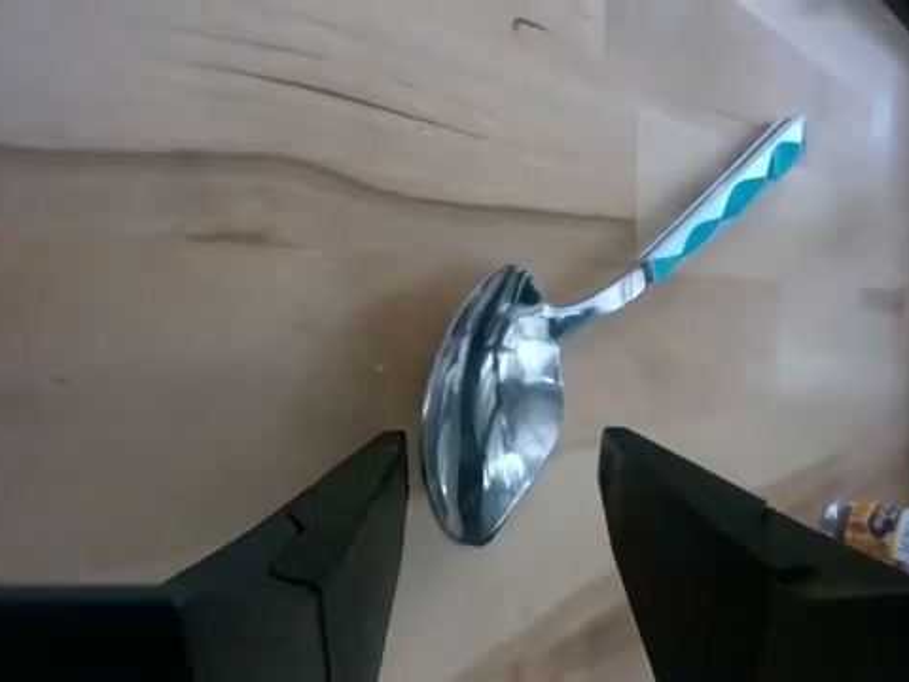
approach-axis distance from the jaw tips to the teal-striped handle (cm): 10.0
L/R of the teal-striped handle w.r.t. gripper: right
